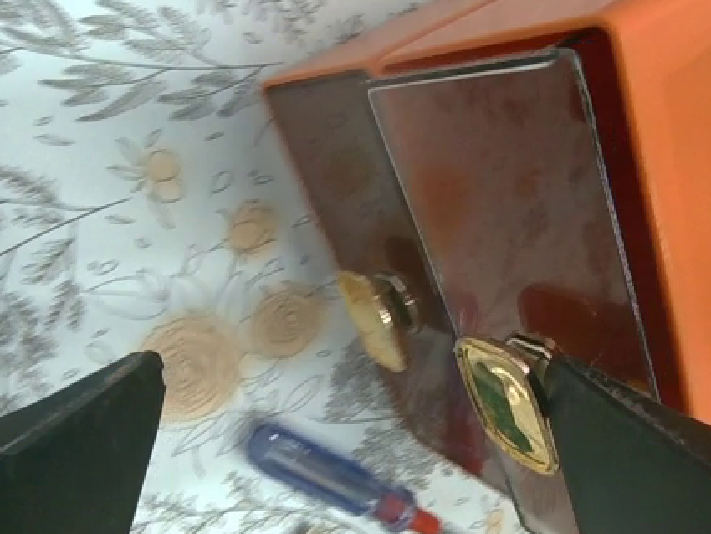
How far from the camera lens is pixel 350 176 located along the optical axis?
200mm

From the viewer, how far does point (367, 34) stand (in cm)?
22.8

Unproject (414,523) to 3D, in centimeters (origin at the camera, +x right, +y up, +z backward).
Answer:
(2.5, -11.1, -28.0)

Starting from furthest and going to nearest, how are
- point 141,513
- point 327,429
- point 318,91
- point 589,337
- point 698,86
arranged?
point 327,429 → point 141,513 → point 318,91 → point 589,337 → point 698,86

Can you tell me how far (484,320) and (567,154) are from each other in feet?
0.213

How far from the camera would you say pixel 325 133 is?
0.659 feet

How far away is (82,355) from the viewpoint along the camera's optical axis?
212 mm

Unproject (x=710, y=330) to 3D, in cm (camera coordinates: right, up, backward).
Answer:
(7.5, -1.3, -13.7)

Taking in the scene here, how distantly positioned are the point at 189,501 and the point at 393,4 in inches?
7.97

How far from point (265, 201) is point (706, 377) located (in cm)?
15.4

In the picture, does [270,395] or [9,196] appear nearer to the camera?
[9,196]

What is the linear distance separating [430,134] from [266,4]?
0.104 metres

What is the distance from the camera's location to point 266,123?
23.3cm

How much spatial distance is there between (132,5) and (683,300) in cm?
17.7

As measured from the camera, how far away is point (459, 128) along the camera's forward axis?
0.480 ft

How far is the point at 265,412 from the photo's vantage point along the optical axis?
0.823 ft

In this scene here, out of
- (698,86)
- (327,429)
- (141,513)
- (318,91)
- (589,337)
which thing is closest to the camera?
(698,86)

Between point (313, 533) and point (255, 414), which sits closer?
point (255, 414)

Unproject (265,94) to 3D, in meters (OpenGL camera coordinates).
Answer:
(-0.031, 0.059, -0.227)

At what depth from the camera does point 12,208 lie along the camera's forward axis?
196mm

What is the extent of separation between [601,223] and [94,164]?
0.503 feet

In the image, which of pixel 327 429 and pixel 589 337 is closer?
pixel 589 337

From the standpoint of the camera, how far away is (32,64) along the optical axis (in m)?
0.193
